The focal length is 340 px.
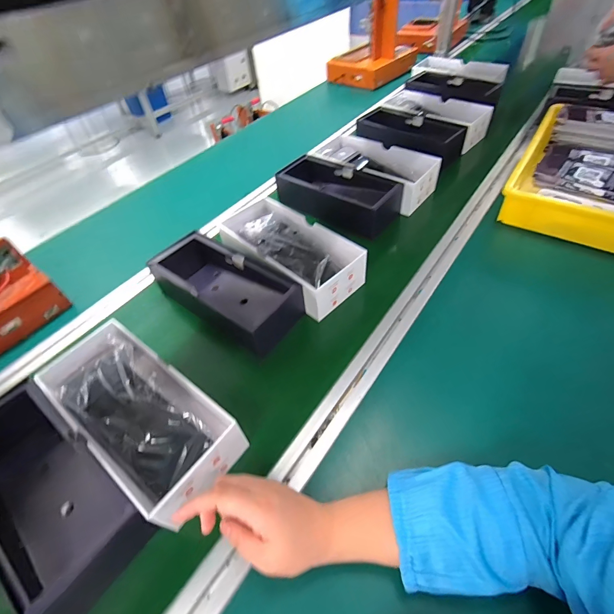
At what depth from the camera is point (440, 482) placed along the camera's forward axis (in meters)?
0.330

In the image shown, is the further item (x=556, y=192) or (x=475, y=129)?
(x=475, y=129)

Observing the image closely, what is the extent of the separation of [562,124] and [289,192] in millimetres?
638

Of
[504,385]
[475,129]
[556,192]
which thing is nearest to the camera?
[504,385]

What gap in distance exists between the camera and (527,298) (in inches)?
20.80

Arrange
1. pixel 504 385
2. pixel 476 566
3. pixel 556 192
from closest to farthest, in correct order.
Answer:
pixel 476 566 < pixel 504 385 < pixel 556 192

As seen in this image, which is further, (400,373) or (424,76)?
(424,76)

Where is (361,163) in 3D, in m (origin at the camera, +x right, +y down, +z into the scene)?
(0.127, -0.335, 0.793)

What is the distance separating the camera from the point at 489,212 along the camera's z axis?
0.654 metres

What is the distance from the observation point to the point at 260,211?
2.223ft

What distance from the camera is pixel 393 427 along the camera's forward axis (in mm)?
437

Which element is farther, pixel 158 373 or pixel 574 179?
pixel 574 179

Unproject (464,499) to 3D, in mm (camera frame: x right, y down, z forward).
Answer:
(146, 178, 313)

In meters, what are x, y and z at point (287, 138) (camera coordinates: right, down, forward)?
(-0.077, -0.653, 1.317)

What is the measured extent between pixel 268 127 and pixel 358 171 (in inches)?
29.24

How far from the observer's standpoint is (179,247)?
608mm

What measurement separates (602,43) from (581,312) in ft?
2.282

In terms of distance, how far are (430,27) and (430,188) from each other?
3.470ft

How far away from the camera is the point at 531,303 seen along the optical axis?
527 mm

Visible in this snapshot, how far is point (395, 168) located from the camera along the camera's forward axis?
0.770m

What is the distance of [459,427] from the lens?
445mm

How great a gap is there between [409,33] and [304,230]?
1304 millimetres

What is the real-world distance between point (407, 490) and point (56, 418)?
40.6 cm
